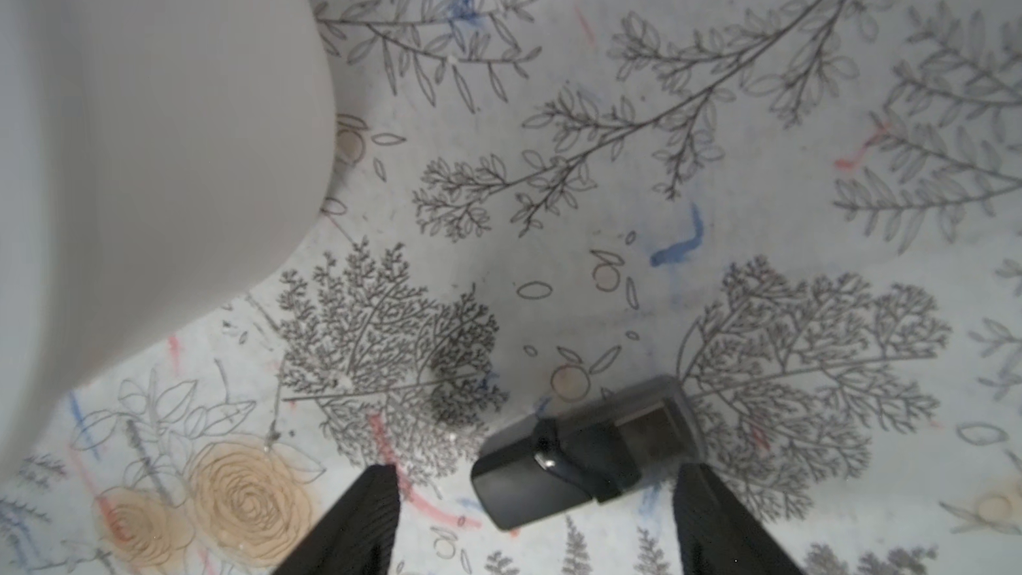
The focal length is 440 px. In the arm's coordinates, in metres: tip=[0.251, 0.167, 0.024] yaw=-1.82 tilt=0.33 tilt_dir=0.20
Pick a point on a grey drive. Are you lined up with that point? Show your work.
Grey drive: pixel (582, 446)
Where the gripper would land: (542, 472)
Gap right in the picture ≈ 0.009 m
Gap up in the picture ≈ 0.006 m
Picture right, in the arm's axes = (cos(yaw), sin(yaw)) = (cos(-1.82), sin(-1.82)) = (-0.247, -0.969)
Picture up, in the arm's axes = (-sin(yaw), cos(yaw)) = (0.969, -0.247)
Move = gap right · picture right + gap up · picture up = 0.009 · (-0.247, -0.969) + 0.006 · (0.969, -0.247) = (0.004, -0.010) m
New position = tip + move = (0.251, 0.167) + (0.004, -0.010) = (0.255, 0.157) m
Distance to move = √(0.004² + (-0.010)²) = 0.011 m
Lined up (within 0.02 m)? 0.011 < 0.02, so yes
